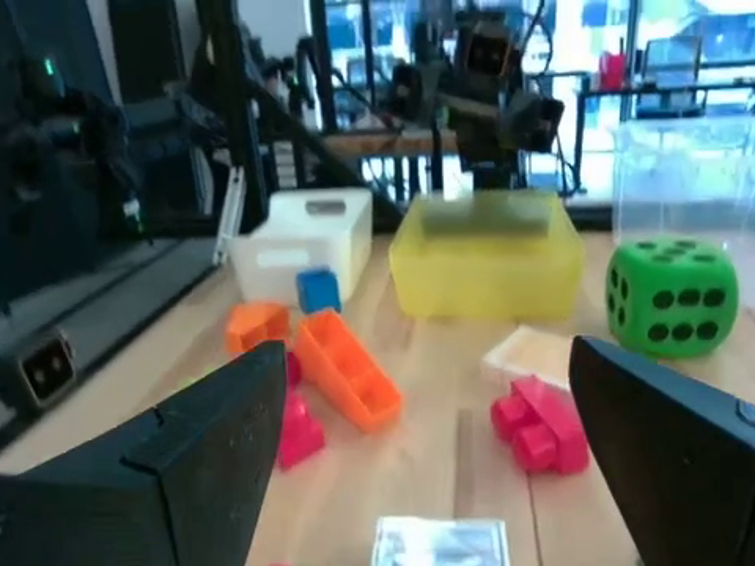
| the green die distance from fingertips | 35 cm. |
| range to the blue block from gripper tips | 37 cm. |
